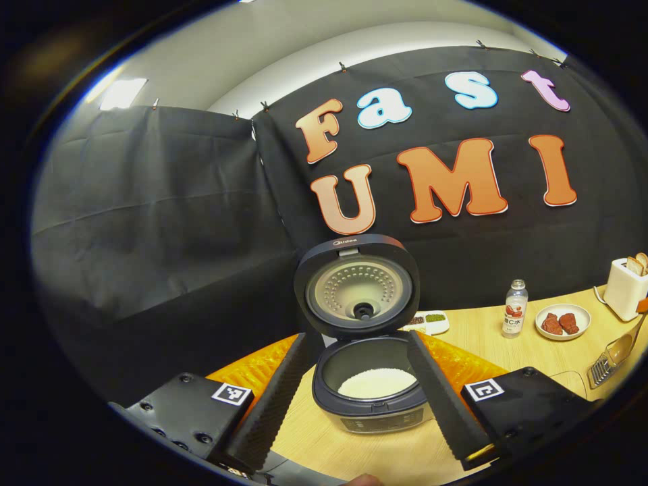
the bottle at (514, 309) depth estimate = 36 cm
depth at the small tray at (426, 326) = 61 cm
3D dist the small tray at (426, 326) to the spot at (393, 152) = 72 cm
camera range to the spot at (183, 255) = 68 cm
depth order the spot at (393, 152) vs the spot at (237, 190) - farther = the spot at (237, 190)
distance camera to the spot at (180, 159) = 74 cm
